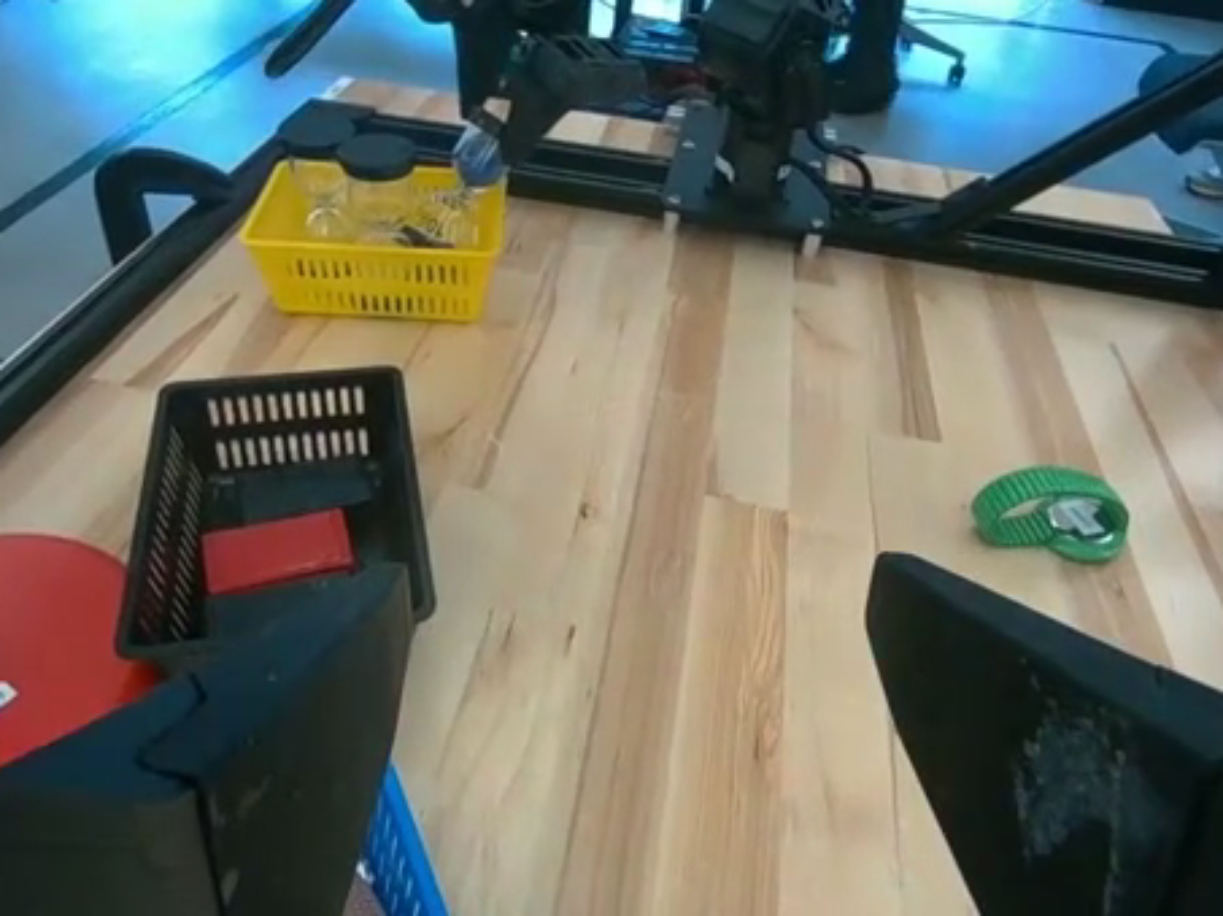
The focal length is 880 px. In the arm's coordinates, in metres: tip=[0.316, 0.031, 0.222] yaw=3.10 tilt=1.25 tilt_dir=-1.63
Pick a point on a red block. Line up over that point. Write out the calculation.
Red block: at (282, 547)
Going straight down, the gripper lands: below the image
Error right in the image ≈ -0.127 m
Error up in the image ≈ 0.199 m
Image right, in the arm's axes = (cos(yaw), sin(yaw)) = (cos(3.10), sin(3.10)) = (-0.999, 0.042)
Image up, in the arm's axes = (-sin(yaw), cos(yaw)) = (-0.042, -0.999)
Move = error right × image right + error up × image up = -0.127 × (-0.999, 0.042) + 0.199 × (-0.042, -0.999) = (0.119, -0.204) m
Target = tip + move = (0.316, 0.031) + (0.119, -0.204) = (0.435, -0.173) m
Distance to move = √(0.119² + (-0.204)²) = 0.236 m
Lined up to begin with (within 0.02 m)? 0.236 ≥ 0.02, so no
